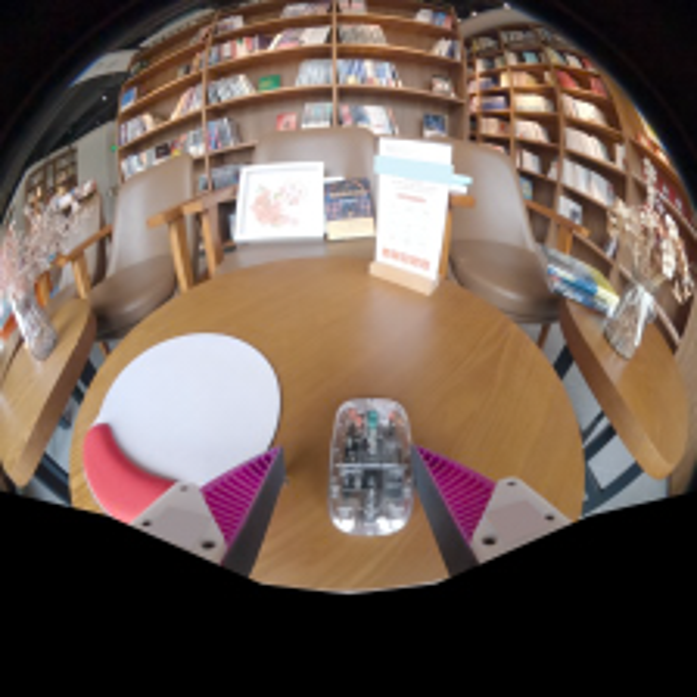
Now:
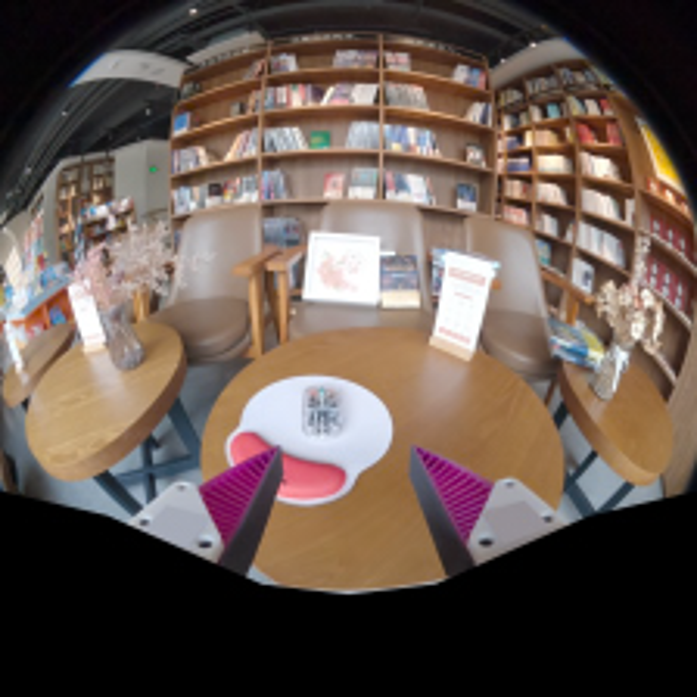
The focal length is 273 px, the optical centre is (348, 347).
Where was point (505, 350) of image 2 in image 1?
[486, 283]
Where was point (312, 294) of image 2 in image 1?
[246, 234]
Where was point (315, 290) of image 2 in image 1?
[249, 230]
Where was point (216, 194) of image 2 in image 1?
[163, 155]
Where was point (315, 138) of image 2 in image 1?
[264, 83]
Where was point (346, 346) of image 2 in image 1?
[250, 287]
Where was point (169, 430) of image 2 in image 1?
hidden
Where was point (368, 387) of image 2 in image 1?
[261, 343]
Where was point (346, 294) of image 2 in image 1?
[286, 228]
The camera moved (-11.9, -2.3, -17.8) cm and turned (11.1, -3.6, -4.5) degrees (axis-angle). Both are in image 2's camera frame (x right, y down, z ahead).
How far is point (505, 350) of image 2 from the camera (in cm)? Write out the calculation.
Same point in image 1: (486, 283)
Lens distortion: too large to triangulate
Estimated depth: about 81.0 cm
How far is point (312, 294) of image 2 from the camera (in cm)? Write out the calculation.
Same point in image 1: (246, 234)
Lens distortion: too large to triangulate
Estimated depth: about 106.3 cm
